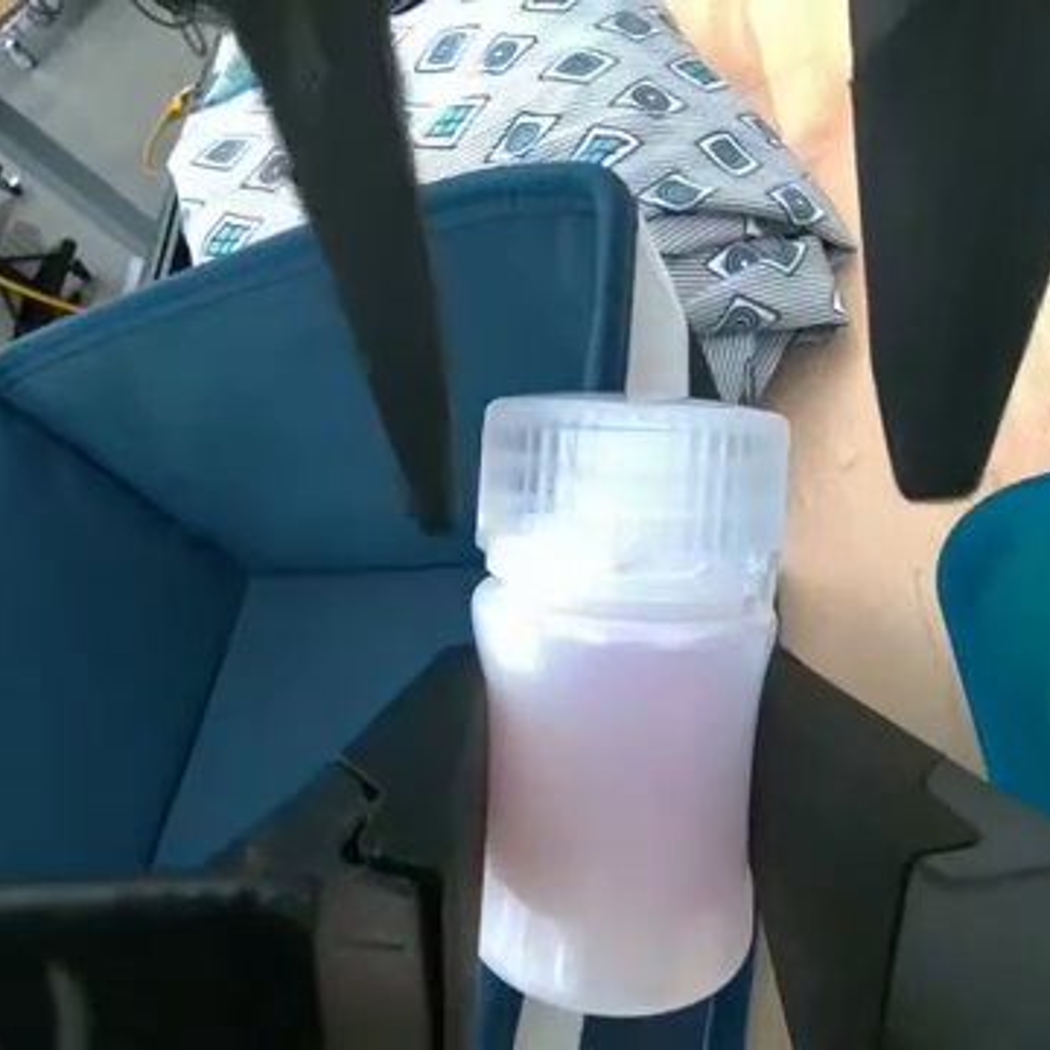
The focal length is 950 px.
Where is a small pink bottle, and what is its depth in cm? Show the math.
Location: (634, 485)
Edge pixels: (490, 698), (755, 714)
Size in the image = √((755 − 490)² + (714 − 698)²) = 265 px
Actual size ≈ 2.6 cm
Distance = focal length × actual size ÷ size in the image = 950 × 2.6 ÷ 265 = 9.3 cm
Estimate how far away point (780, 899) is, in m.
0.089
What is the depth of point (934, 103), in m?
0.078
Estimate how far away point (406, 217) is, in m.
0.084
